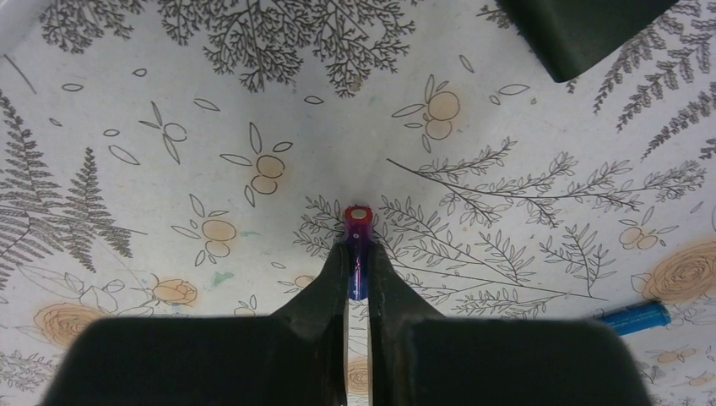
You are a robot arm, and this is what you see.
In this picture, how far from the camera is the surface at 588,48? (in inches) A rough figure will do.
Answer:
4 inches
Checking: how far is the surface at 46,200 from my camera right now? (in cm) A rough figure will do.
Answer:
13 centimeters
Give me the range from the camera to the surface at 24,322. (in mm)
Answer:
169 millimeters
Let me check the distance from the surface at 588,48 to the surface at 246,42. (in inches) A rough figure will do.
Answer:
4 inches
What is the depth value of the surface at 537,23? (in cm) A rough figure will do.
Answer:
10 centimeters
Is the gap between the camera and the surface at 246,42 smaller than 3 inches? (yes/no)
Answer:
no
